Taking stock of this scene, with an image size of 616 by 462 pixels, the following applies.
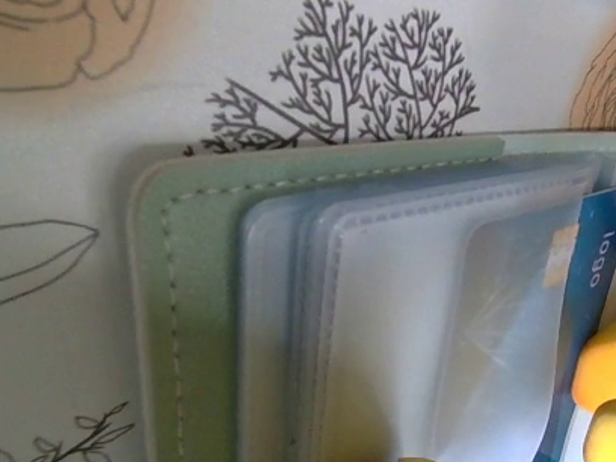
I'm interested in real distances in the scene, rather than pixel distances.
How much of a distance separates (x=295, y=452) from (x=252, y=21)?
58 millimetres

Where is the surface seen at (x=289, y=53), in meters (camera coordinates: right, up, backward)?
(-0.002, 0.021, -0.071)

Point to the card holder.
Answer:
(181, 349)

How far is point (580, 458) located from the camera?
0.142m

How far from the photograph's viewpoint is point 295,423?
82mm

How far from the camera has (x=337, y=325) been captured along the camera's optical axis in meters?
0.076

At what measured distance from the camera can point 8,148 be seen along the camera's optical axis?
0.196ft

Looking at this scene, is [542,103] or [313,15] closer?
[313,15]

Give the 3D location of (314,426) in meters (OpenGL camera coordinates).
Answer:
(0.001, -0.027, -0.081)

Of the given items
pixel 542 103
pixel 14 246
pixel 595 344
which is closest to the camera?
pixel 14 246

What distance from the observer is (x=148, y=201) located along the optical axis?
2.62 inches

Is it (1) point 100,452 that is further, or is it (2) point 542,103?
(2) point 542,103

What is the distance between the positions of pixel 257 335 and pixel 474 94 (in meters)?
0.048

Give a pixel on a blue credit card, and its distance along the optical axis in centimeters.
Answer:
(592, 266), 11.1 centimeters

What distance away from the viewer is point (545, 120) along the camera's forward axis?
99 mm

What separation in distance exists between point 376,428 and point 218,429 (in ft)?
0.077

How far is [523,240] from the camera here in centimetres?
9.2

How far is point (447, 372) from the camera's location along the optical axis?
0.092 m

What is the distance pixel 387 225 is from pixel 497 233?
23mm
